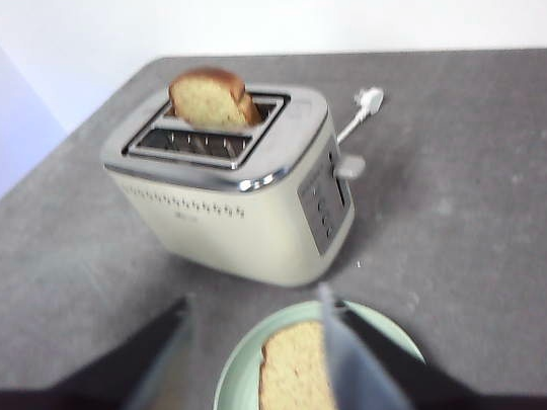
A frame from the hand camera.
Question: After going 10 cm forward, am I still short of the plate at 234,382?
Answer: yes

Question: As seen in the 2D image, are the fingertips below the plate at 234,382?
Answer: No.

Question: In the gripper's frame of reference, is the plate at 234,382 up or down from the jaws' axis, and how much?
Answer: You'd move 0.256 m down.

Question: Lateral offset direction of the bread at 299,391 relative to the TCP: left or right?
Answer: My answer: right.

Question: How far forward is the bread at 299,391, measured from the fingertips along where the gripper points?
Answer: Roughly 0.234 m ahead of the tips.

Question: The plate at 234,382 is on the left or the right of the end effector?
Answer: Going by the photo, left.

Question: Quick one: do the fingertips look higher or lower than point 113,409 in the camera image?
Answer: In the camera image, the fingertips appear higher than point 113,409.

